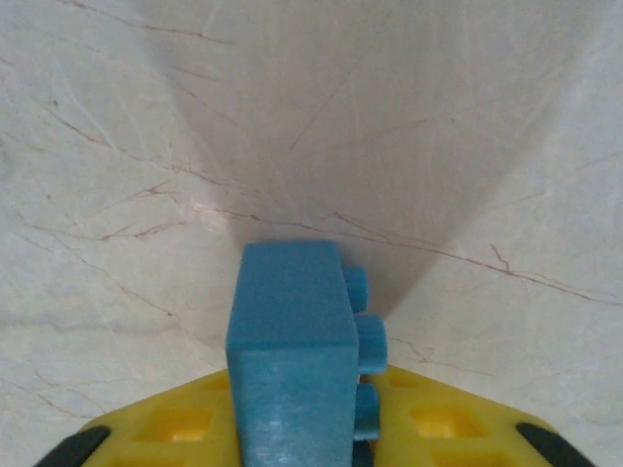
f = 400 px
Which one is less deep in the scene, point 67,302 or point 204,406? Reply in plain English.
Point 204,406, I think.
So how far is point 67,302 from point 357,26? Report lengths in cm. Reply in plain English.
Roughly 9.5 centimetres in a straight line.
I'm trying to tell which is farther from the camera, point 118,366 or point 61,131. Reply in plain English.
Point 118,366, I'd say.
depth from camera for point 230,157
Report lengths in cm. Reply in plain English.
Somewhere near 7.9 centimetres.
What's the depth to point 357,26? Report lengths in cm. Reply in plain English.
6.6 centimetres from the camera.
